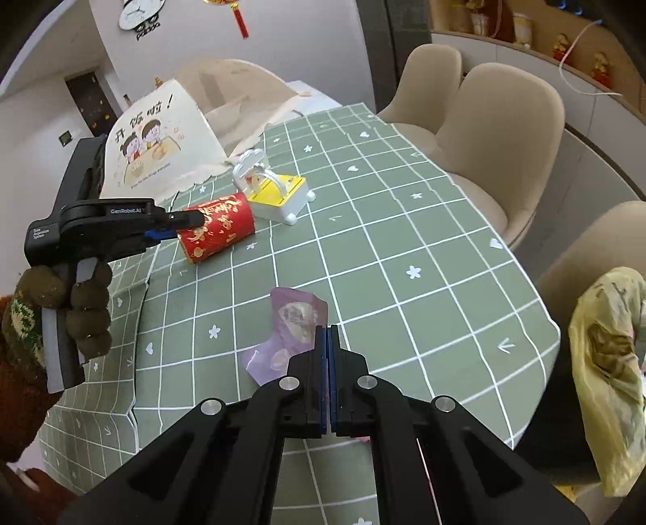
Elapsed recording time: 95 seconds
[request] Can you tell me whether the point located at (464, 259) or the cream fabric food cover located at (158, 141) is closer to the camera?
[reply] point located at (464, 259)
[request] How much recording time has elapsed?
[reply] 95 seconds
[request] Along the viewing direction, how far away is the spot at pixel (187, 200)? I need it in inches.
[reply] 15.3
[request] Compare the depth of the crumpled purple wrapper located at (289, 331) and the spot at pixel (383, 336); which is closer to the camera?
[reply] crumpled purple wrapper located at (289, 331)
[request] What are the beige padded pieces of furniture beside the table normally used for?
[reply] Sitting on
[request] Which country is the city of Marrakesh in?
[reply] Marrakesh is in Morocco.
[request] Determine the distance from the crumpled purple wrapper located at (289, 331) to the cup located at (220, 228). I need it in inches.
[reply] 5.8
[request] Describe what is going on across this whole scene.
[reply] A gloved hand holds a black gripper tool near a red cylindrical item on a table with a green checked cloth. A crumpled purple wrapper and a small white and yellow object are also on the table. Beige chairs stand around it, and black gripper jaws reach in from the bottom of the view.
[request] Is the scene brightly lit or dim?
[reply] Brightly lit
